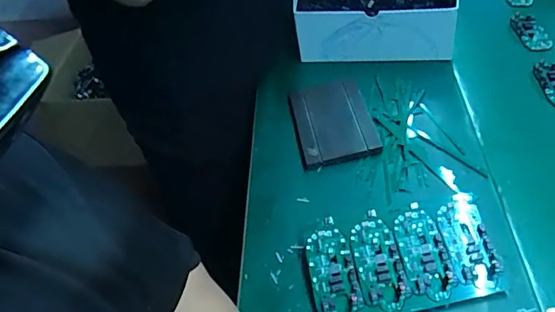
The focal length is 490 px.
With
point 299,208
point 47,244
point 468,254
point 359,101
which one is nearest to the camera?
point 47,244

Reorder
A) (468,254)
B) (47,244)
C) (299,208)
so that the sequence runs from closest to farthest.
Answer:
(47,244)
(468,254)
(299,208)

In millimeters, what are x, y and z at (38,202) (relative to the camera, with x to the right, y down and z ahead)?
(-121, 24, 270)

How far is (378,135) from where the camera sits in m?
0.605

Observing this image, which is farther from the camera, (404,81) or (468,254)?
(404,81)

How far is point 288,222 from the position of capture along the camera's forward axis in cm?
55.2

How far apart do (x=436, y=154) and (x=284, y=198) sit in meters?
0.194

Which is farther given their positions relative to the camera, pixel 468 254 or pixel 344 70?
pixel 344 70

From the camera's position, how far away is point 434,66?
0.704 metres

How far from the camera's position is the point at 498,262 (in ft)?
1.521

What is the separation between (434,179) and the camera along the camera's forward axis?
56.1cm

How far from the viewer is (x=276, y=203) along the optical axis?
574mm

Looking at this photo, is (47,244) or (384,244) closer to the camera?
(47,244)

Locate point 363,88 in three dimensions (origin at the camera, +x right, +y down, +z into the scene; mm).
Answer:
(121, -93, 669)

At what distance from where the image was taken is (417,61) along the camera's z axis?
70.3 cm

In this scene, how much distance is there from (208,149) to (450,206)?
0.342 m

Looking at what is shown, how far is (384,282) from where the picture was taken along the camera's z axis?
474 mm

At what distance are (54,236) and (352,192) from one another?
1.177ft

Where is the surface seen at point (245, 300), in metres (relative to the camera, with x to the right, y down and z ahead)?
(-0.030, 0.145, 0.501)

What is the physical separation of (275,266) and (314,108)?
0.229 m

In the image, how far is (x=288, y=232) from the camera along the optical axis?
21.36 inches

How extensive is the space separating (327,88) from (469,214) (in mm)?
268

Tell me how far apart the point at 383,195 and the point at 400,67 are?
23.4cm
